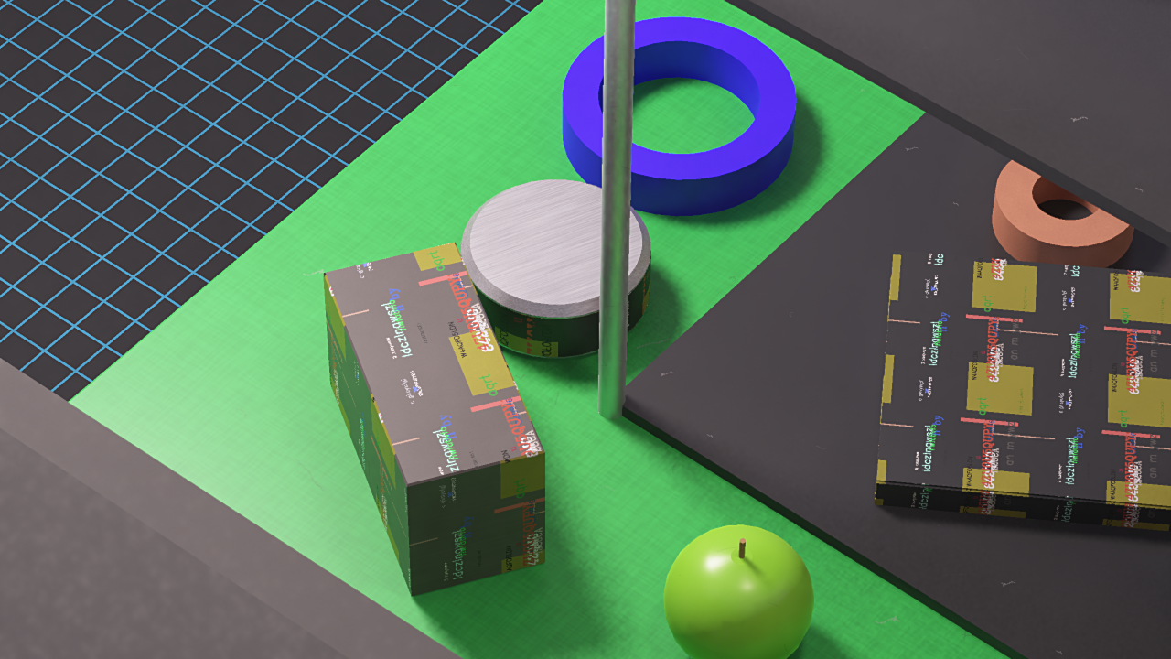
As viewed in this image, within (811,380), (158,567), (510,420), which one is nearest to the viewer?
(158,567)

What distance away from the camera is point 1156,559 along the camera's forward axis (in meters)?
1.535

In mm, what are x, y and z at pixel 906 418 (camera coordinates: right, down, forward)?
(138, 38, 1567)

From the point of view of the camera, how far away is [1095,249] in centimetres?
163.6

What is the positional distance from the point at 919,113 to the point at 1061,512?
0.260 meters

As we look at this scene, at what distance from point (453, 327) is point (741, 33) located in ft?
0.897

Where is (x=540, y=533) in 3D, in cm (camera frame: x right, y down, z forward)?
(-1.9, 8.5, 152.4)

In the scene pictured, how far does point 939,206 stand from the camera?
1.675m

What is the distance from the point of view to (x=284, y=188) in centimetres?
281.5

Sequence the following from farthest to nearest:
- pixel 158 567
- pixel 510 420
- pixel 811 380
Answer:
pixel 811 380 > pixel 510 420 > pixel 158 567

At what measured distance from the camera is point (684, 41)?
1723mm

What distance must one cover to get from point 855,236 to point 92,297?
1.182 metres

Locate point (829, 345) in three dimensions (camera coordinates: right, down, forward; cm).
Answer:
(10.8, 0.7, 161.6)

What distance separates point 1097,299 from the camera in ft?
5.299

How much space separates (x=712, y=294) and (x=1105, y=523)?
8.48 inches

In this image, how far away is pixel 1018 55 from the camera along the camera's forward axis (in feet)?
4.419

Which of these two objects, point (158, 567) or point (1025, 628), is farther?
point (1025, 628)

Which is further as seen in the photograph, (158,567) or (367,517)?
(367,517)

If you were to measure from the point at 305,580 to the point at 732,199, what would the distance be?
2.199 ft

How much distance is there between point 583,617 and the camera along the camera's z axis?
1.521 m

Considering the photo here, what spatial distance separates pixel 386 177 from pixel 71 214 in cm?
114.0

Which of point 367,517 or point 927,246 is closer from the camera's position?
point 367,517

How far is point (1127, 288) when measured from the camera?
1620 millimetres
